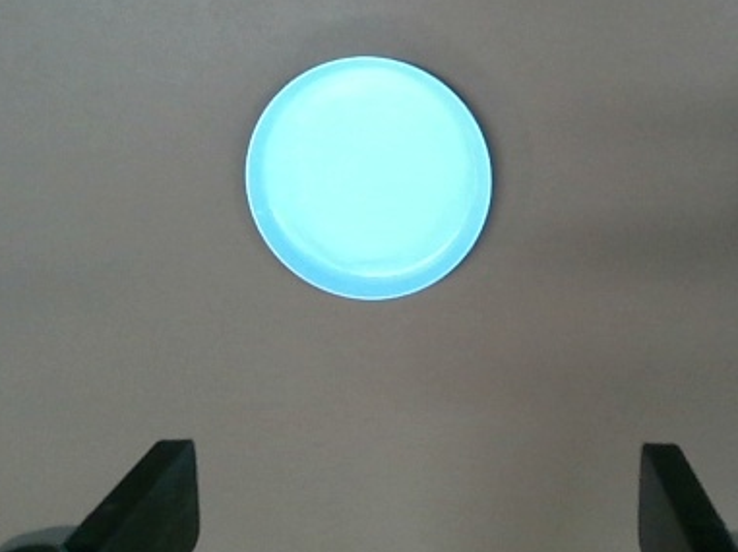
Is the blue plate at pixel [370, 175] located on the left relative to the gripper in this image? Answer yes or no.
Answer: yes
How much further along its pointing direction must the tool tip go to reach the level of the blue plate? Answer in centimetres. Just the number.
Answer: 42.3
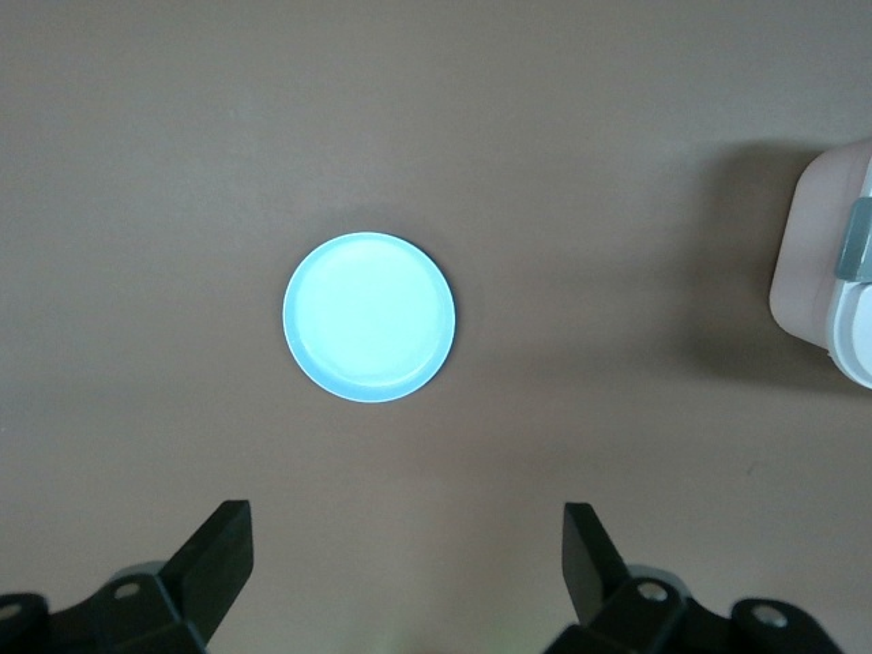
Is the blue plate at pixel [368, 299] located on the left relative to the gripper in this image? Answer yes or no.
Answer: yes
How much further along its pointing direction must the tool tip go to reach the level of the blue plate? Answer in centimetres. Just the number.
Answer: 42.3
